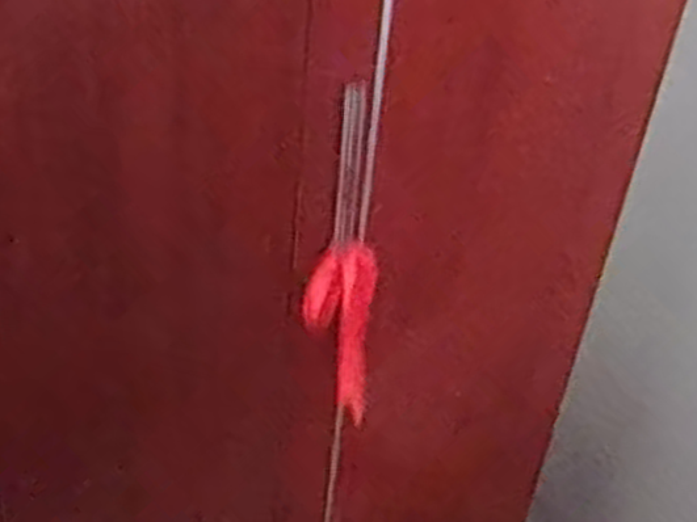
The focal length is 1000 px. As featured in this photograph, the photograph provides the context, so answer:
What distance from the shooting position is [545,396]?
1080mm

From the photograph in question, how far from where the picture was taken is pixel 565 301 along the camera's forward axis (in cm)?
101.3

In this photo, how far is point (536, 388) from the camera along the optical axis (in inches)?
42.32

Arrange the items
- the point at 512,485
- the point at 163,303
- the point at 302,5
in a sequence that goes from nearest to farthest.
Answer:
the point at 302,5 < the point at 163,303 < the point at 512,485

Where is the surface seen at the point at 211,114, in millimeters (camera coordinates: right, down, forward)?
(-101, -107, 749)

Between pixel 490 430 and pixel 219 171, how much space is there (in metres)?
0.48

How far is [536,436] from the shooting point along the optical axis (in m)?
1.11

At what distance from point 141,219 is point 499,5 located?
0.33m

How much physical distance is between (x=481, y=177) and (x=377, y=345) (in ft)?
0.67

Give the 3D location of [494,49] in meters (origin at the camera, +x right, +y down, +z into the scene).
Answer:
(0.118, -0.171, 0.838)

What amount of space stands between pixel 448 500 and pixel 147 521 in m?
0.36

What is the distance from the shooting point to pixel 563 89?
34.39 inches

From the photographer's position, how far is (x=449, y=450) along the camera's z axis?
1.09 m

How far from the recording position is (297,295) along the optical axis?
32.54 inches

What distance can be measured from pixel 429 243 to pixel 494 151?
0.346 feet

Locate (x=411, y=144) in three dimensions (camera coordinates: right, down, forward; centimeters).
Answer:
(5.4, -10.0, 88.4)

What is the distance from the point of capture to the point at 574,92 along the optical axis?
2.874 feet

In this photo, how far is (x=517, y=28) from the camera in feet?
2.72

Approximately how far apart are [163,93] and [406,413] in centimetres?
47.5

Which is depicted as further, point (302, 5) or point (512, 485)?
point (512, 485)

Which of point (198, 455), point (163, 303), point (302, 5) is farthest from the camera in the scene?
point (198, 455)

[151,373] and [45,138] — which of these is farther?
[151,373]

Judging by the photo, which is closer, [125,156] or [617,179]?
[125,156]
